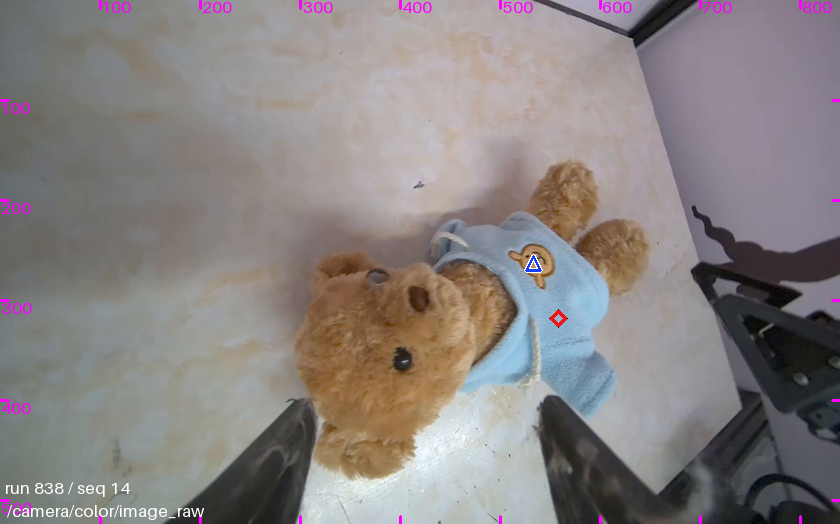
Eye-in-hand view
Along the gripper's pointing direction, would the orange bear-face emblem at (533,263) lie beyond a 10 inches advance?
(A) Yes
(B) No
B

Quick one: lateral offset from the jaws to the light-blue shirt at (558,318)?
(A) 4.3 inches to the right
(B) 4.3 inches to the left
A

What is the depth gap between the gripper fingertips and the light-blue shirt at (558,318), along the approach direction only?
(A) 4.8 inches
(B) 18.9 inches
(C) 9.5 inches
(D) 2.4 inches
A

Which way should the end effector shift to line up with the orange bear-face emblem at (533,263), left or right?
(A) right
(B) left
A

